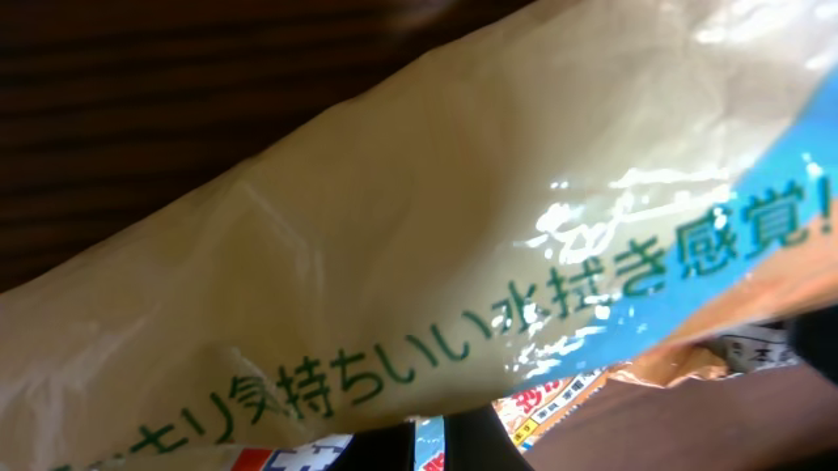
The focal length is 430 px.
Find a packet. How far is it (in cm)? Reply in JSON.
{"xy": [547, 209], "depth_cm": 7.2}
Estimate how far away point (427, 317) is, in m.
0.07
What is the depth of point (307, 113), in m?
0.07
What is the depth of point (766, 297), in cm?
8.8
